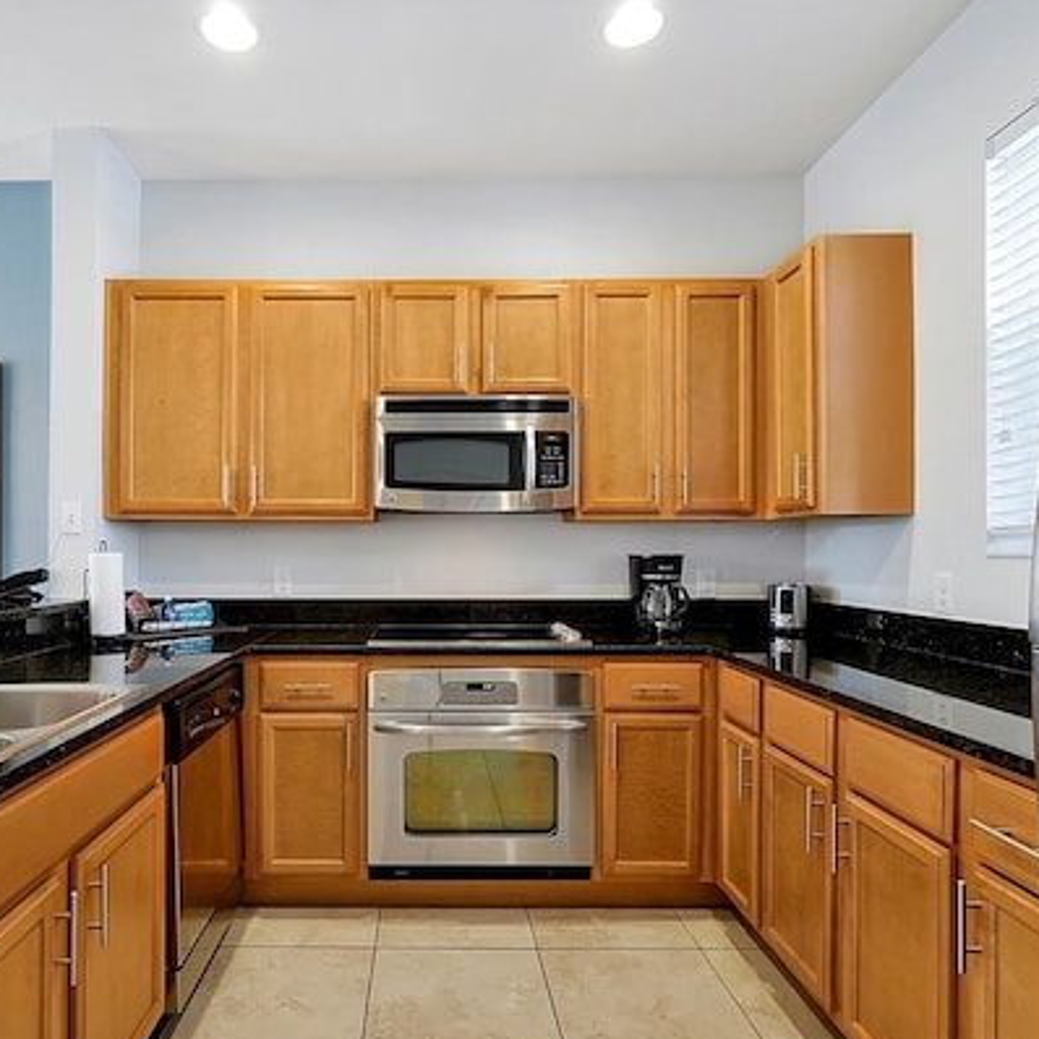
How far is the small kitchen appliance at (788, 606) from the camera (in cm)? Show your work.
Opposite edges: (788, 582), (788, 636)
Real span ≈ 20.1 cm
Span in pixels = 636 - 582 = 54 px
Focal length ≈ 860 px
Distance = focal length · real span / span in pixels = 860 · 20.1 / 54 = 320.1 cm
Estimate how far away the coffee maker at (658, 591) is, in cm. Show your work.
Opposite edges: (659, 553), (660, 641)
Real span ≈ 34.4 cm
Span in pixels = √((660 - 659)² + (641 - 553)²) = 88 px
Distance = focal length · real span / span in pixels = 860 · 34.4 / 88 = 336.2 cm
